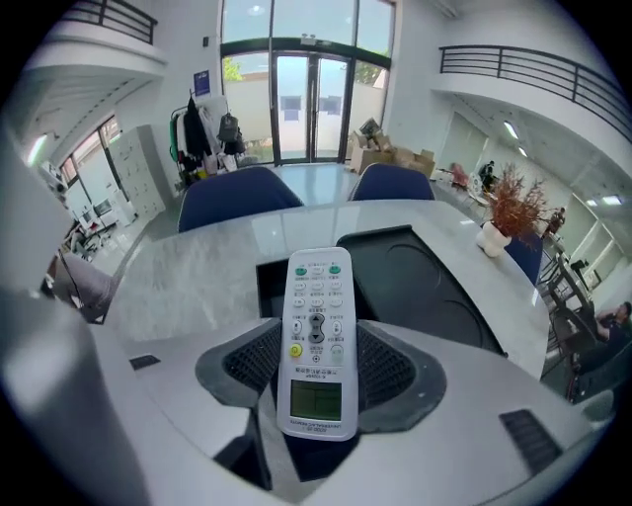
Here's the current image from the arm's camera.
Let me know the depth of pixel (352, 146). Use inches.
117.2 in
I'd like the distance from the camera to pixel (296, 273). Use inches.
4.5 in
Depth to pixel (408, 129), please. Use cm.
273.1 cm
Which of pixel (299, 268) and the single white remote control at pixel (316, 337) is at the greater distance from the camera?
pixel (299, 268)
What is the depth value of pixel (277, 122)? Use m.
2.539 m
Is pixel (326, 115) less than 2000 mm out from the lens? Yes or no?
no
